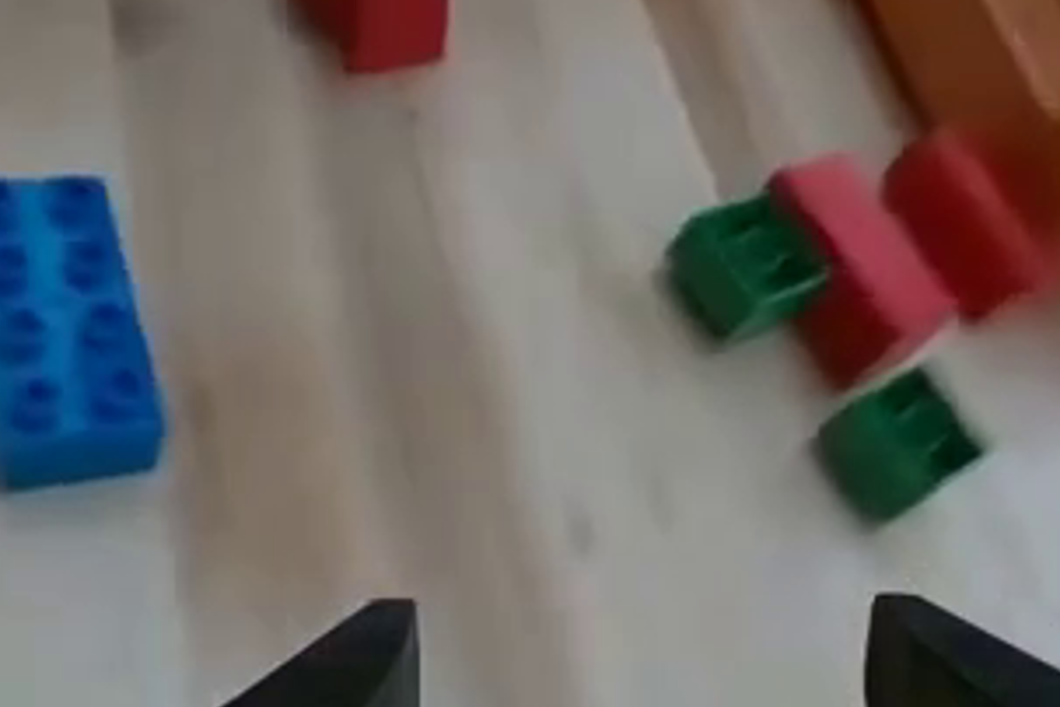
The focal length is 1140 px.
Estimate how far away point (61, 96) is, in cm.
27.8
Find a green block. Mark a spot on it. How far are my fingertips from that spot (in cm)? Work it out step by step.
Where the fingertips would meet: pixel (641, 649), depth ≈ 10.9 cm
Green block: pixel (897, 446), depth ≈ 29.6 cm
Forward = object depth − fingertip depth = 29.6 − 10.9 = 18.7 cm
Right of the fingertips ≈ 8.5 cm
Down from the fingertips ≈ -2.1 cm
Distance = √(forward² + right² + down²) = √(18.7² + 8.5² + (-2.1)²) = 20.6 cm
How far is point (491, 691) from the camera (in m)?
0.24
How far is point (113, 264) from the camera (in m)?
0.23
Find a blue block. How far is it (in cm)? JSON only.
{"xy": [47, 295], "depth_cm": 22.9}
